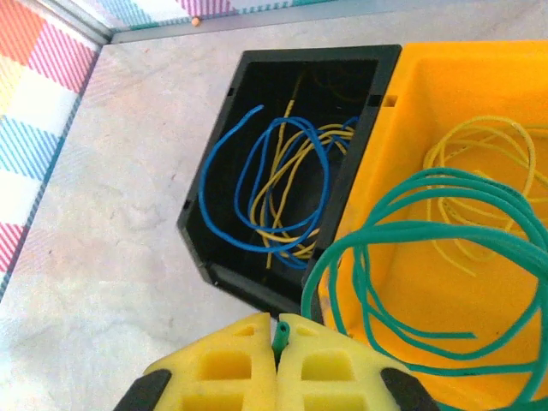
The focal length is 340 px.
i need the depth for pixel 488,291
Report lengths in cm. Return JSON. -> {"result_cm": 19.6}
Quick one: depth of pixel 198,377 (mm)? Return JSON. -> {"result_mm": 65}
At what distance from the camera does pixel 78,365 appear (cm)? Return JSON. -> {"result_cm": 39.6}
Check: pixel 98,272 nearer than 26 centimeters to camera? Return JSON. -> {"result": false}
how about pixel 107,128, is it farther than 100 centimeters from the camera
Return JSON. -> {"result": false}
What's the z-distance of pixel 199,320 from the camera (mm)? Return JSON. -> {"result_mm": 312}
